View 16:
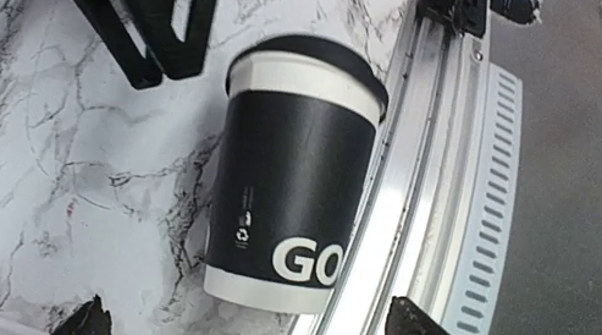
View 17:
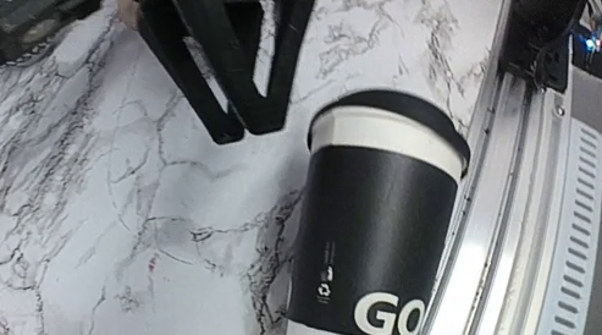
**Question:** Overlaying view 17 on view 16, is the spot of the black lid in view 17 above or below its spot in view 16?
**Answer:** below

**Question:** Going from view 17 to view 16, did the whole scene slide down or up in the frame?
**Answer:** up

